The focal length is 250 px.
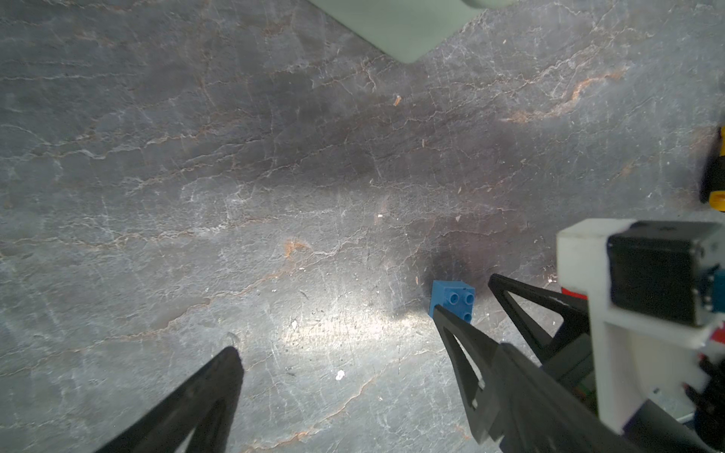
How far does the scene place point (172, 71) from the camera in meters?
0.165

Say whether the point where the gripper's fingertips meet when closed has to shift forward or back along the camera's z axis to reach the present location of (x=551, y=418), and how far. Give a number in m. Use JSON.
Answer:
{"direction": "back", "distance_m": 0.030}

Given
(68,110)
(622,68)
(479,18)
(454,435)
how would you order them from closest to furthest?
(68,110) < (479,18) < (454,435) < (622,68)

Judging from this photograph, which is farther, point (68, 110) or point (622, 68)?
point (622, 68)

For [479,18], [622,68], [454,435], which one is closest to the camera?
[479,18]

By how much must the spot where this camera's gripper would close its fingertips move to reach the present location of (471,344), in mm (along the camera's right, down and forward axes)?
(75, 31, 81)

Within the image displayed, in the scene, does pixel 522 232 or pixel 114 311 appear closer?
pixel 114 311

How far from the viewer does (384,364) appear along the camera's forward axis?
0.228 meters

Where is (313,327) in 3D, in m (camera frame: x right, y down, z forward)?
(-0.041, 0.082, 0.207)

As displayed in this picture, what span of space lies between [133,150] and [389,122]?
18.0 cm

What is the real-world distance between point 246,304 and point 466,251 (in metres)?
0.196

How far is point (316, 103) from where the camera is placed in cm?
19.2

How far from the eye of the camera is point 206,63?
17.0 centimetres

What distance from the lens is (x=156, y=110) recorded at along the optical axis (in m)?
0.165

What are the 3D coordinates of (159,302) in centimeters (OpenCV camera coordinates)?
(-14.2, 5.4, 17.5)

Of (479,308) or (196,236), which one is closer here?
(196,236)

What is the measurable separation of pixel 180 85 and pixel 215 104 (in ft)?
0.073

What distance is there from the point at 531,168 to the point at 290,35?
0.812 ft

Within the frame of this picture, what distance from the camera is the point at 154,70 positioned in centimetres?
16.3

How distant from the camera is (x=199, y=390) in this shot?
0.245ft

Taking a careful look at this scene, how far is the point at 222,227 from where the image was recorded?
7.16 inches

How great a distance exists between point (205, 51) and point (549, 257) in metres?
0.355

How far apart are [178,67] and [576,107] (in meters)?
0.361

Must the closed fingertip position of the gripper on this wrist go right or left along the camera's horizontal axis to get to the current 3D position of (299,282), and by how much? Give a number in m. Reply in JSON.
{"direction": "left", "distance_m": 0.052}

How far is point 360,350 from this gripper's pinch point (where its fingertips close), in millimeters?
137

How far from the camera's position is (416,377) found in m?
0.239

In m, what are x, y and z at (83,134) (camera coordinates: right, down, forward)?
(-0.173, -0.049, 0.155)
